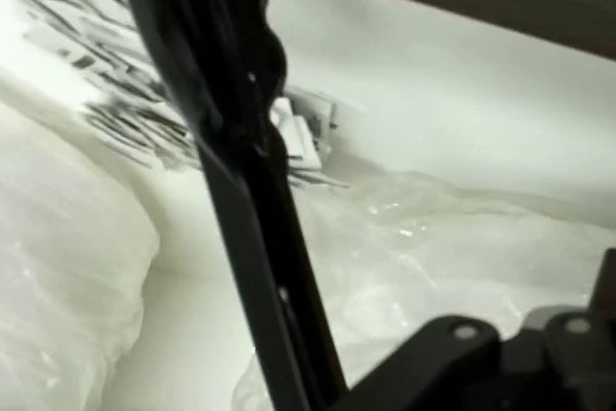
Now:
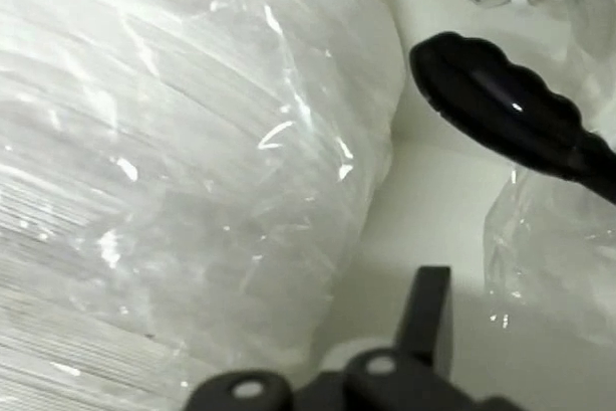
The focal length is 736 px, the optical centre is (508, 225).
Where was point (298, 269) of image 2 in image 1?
out of view
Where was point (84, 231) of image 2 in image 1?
out of view
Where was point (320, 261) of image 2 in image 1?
out of view
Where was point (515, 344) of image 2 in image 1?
out of view
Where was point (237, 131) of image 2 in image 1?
out of view
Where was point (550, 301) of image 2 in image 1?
out of view
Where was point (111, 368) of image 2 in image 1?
out of view
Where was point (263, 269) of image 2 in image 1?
out of view
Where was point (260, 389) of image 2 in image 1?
on the gripper
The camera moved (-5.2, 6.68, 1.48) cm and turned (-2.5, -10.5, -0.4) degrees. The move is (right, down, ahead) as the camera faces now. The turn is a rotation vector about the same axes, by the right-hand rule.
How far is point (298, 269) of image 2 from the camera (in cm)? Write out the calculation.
In image 1: out of view, so can't triangulate
Estimated depth ≈ 28.1 cm
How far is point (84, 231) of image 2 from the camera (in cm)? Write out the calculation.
In image 1: out of view, so can't triangulate
Estimated depth ≈ 22.1 cm
